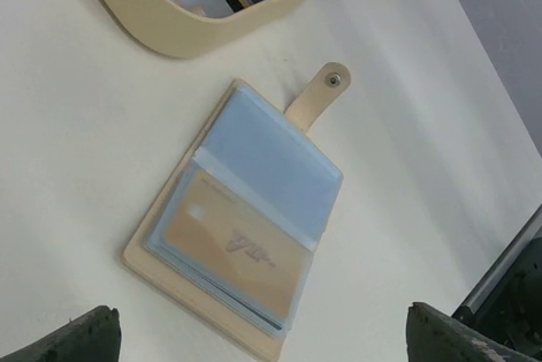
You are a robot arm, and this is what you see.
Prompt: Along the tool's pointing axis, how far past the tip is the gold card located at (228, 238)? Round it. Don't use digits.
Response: four inches

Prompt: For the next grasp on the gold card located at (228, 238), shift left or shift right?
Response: left

